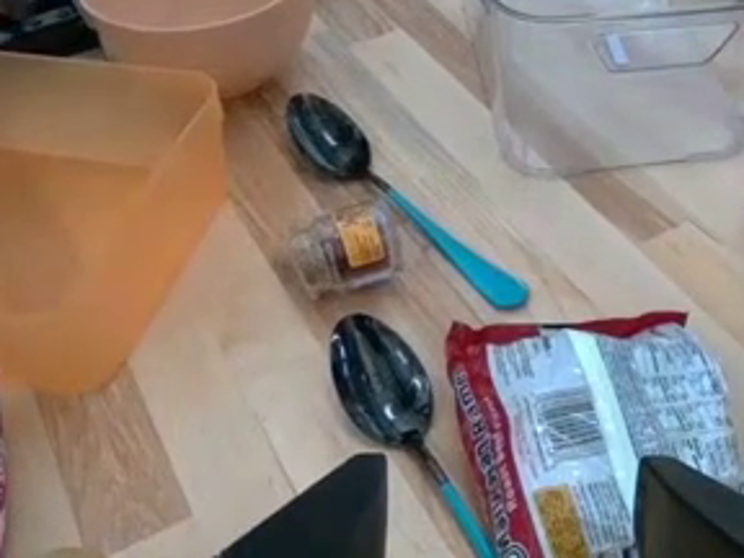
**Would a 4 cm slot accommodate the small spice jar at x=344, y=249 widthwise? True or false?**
False

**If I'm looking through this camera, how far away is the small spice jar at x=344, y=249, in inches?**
16.5 in

